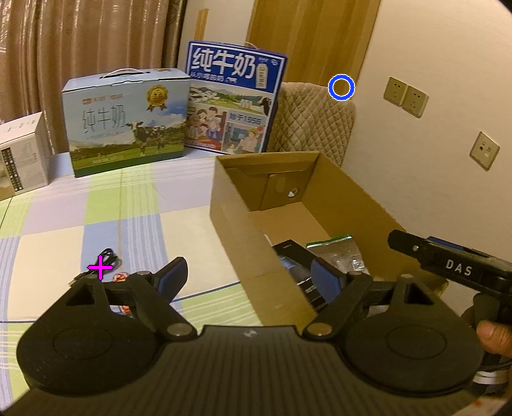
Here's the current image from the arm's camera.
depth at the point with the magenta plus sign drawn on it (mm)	293
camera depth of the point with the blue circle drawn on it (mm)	792
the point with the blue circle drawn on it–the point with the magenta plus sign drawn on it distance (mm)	930
